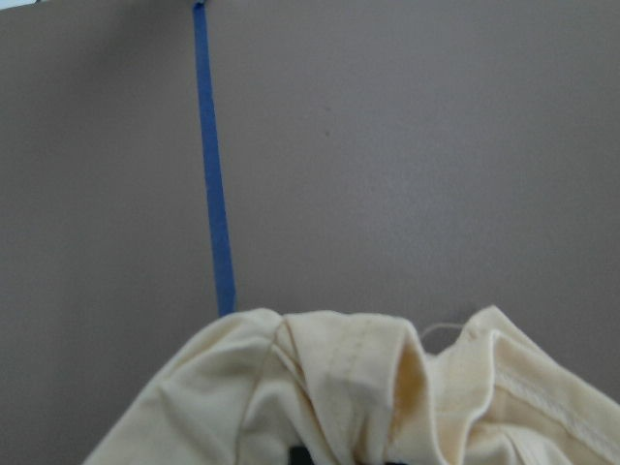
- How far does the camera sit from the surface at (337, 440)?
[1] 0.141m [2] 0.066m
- 1
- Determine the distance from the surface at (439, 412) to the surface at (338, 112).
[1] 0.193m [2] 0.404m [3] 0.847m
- 1
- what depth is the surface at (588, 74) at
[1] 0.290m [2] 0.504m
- 1
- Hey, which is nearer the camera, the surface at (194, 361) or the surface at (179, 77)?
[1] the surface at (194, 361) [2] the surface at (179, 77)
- 1
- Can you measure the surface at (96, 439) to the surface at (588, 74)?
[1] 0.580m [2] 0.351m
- 2
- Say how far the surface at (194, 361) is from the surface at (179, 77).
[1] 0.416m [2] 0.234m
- 2
